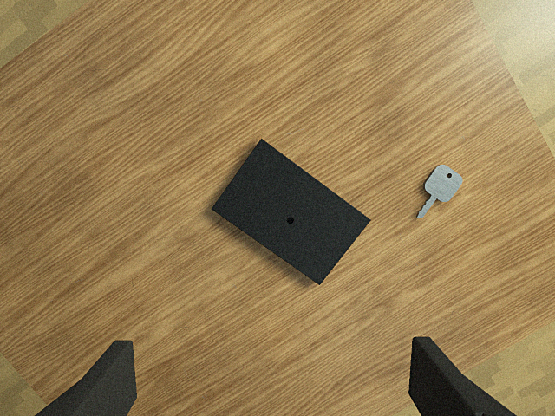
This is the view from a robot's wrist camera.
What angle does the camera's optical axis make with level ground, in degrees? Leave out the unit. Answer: 81
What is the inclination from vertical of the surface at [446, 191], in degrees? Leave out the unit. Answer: 90
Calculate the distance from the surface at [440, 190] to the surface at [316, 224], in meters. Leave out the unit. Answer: 0.108
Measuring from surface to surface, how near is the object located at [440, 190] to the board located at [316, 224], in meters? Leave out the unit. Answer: 0.041
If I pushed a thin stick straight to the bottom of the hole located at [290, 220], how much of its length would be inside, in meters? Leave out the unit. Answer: 0.007
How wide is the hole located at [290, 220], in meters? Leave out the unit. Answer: 0.006
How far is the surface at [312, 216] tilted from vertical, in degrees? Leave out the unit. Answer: 90
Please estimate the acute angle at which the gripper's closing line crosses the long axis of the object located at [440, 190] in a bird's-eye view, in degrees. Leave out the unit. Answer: 57
